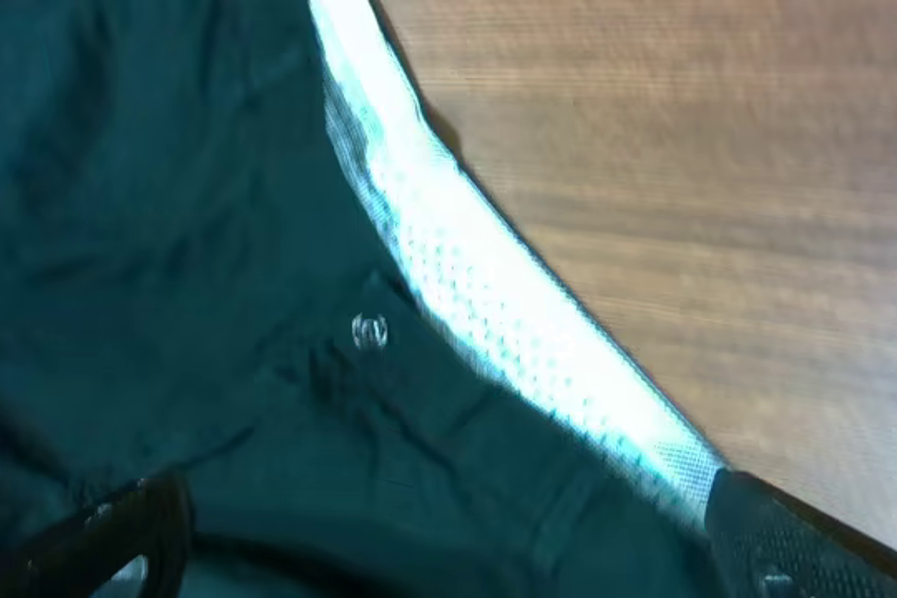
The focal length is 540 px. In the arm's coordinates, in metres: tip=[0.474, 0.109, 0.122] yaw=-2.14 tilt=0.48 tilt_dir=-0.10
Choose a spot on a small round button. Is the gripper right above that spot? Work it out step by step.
Small round button: pixel (369, 326)
Going straight down, the gripper lands at: (534, 382)
Error right in the picture ≈ -0.072 m
Error up in the picture ≈ 0.022 m
Picture right, in the arm's axes = (cos(yaw), sin(yaw)) = (cos(-2.14), sin(-2.14)) = (-0.539, -0.842)
Picture up, in the arm's axes = (-sin(yaw), cos(yaw)) = (0.842, -0.539)
Move = error right * picture right + error up * picture up = -0.072 * (-0.539, -0.842) + 0.022 * (0.842, -0.539) = (0.057, 0.049) m
New position = tip + move = (0.474, 0.109) + (0.057, 0.049) = (0.531, 0.158) m
Distance to move = sqrt(0.057^2 + 0.049^2) = 0.075 m
Lined up (within 0.02 m)? 0.075 >= 0.02, so no
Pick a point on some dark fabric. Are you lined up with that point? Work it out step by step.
Dark fabric: pixel (165, 263)
Going straight down, the gripper lands at: (534, 382)
Error right in the picture ≈ -0.183 m
Error up in the picture ≈ 0.050 m
Picture right, in the arm's axes = (cos(yaw), sin(yaw)) = (cos(-2.14), sin(-2.14)) = (-0.539, -0.842)
Picture up, in the arm's axes = (-sin(yaw), cos(yaw)) = (0.842, -0.539)
Move = error right * picture right + error up * picture up = -0.183 * (-0.539, -0.842) + 0.050 * (0.842, -0.539) = (0.141, 0.127) m
New position = tip + move = (0.474, 0.109) + (0.141, 0.127) = (0.615, 0.236) m
Distance to move = sqrt(0.141^2 + 0.127^2) = 0.190 m
Lined up (within 0.02 m)? 0.190 >= 0.02, so no
